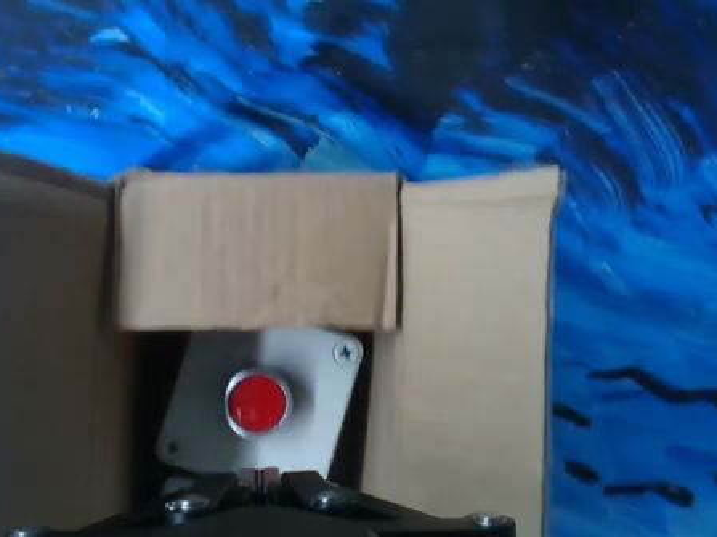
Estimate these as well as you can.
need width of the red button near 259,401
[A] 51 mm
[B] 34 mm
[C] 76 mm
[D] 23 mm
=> [D] 23 mm
